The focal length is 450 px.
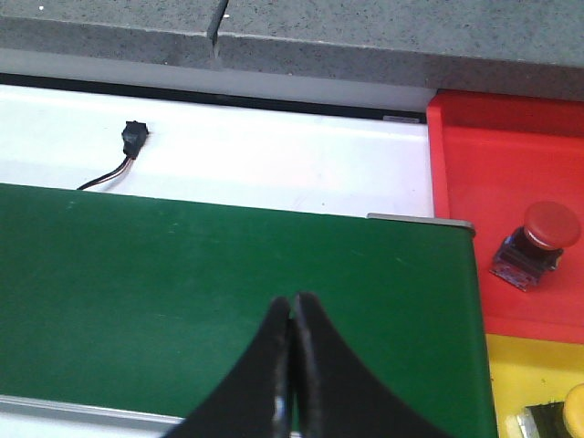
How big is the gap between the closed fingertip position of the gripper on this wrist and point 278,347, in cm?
3.2

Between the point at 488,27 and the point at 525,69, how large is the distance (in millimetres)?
56

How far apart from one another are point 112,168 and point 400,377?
328 millimetres

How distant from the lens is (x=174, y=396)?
0.266 m

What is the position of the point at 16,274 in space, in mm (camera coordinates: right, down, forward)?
(-185, 44, 307)

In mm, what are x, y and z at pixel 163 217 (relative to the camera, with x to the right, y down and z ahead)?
(-93, 7, 332)

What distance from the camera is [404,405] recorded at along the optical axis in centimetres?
6.7

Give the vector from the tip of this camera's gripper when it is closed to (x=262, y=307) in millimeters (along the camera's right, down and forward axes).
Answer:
(-21, 33, 179)

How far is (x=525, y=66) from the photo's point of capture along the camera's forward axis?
400 millimetres

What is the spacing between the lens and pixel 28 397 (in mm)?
265

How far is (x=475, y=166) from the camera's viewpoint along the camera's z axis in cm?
45.2

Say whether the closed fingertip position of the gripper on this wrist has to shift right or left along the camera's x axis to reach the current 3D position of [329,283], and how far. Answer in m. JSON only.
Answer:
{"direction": "right", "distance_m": 0.025}

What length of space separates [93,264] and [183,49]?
22.7 cm

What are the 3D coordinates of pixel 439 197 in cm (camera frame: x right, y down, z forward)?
(13.1, -1.0, 39.2)

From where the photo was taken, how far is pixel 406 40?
16.33 inches

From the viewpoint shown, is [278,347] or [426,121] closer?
[278,347]

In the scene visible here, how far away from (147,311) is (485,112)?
0.373 m

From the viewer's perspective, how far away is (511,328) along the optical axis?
32.8 centimetres

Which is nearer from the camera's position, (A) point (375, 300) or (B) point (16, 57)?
(A) point (375, 300)

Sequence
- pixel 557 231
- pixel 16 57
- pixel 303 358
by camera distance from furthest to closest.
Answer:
1. pixel 16 57
2. pixel 557 231
3. pixel 303 358

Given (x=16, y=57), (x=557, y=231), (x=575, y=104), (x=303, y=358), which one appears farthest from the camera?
(x=16, y=57)

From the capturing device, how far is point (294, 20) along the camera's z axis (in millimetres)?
431

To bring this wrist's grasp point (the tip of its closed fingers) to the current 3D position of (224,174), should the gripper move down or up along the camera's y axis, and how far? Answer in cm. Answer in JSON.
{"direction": "up", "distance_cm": 6.5}

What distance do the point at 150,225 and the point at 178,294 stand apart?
5.9 cm

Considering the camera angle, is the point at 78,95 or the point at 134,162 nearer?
the point at 134,162

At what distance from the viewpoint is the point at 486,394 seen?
0.882 ft

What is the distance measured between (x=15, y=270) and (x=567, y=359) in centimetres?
40.0
